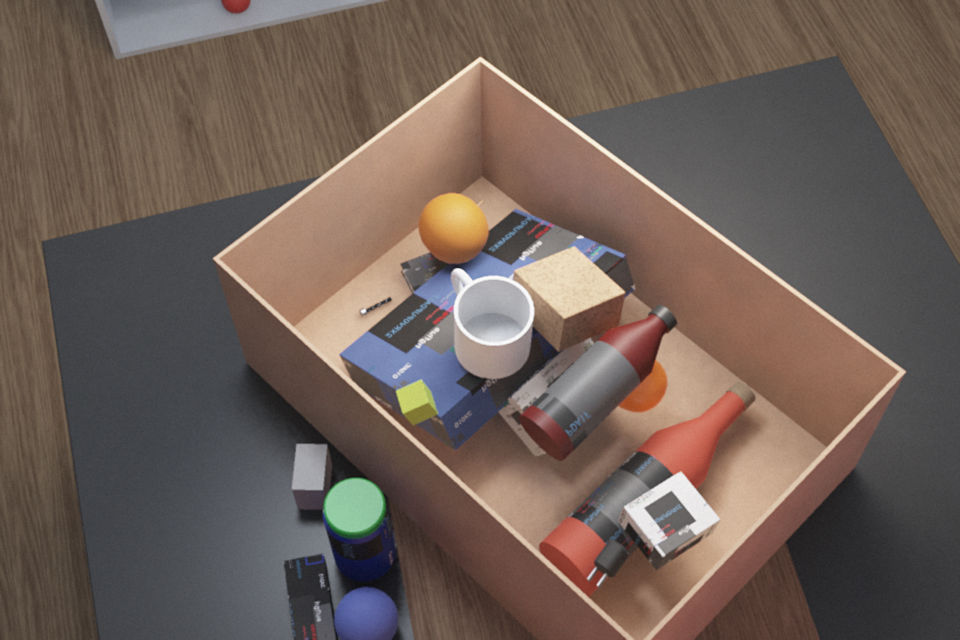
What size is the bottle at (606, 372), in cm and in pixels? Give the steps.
Actual span ≈ 20.0 cm
Edges: (536, 443), (668, 311)
Apparent span = √((668 - 536)² + (443 - 311)²) = 187 px
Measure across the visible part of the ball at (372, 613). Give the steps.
Actual span ≈ 6.4 cm
Edges: (335, 613), (397, 613)
Apparent span = 397 - 335 = 62 px
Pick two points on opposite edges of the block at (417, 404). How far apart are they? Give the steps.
Actual span ≈ 4.0 cm
Edges: (409, 385), (424, 419)
Apparent span = √((424 - 409)² + (419 - 385)²) = 37 px
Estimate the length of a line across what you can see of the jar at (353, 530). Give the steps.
Actual span ≈ 6.5 cm
Edges: (328, 537), (390, 522)
Apparent span = √((390 - 328)² + (537 - 522)²) = 64 px
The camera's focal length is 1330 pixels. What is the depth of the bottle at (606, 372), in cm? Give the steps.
Distance from the camera = focal length · actual span / apparent span = 1330 · 20.0 / 187 = 142.2 cm
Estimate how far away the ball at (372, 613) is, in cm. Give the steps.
Distance from the camera = focal length · actual span / apparent span = 1330 · 6.4 / 62 = 137.3 cm
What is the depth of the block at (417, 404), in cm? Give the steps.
Distance from the camera = focal length · actual span / apparent span = 1330 · 4.0 / 37 = 143.8 cm
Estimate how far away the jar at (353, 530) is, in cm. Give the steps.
Distance from the camera = focal length · actual span / apparent span = 1330 · 6.5 / 64 = 135.1 cm
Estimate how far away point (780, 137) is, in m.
1.767
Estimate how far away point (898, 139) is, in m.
2.611
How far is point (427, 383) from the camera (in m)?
1.454
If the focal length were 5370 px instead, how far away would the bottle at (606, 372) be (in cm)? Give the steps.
Distance from the camera = focal length · actual span / apparent span = 5370 · 20.0 / 187 = 574.3 cm
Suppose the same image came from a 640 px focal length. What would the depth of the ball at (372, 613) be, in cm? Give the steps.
Distance from the camera = focal length · actual span / apparent span = 640 · 6.4 / 62 = 66.1 cm
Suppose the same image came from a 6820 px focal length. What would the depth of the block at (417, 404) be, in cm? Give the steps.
Distance from the camera = focal length · actual span / apparent span = 6820 · 4.0 / 37 = 737.3 cm
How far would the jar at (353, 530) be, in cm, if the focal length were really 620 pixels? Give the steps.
Distance from the camera = focal length · actual span / apparent span = 620 · 6.5 / 64 = 63.0 cm
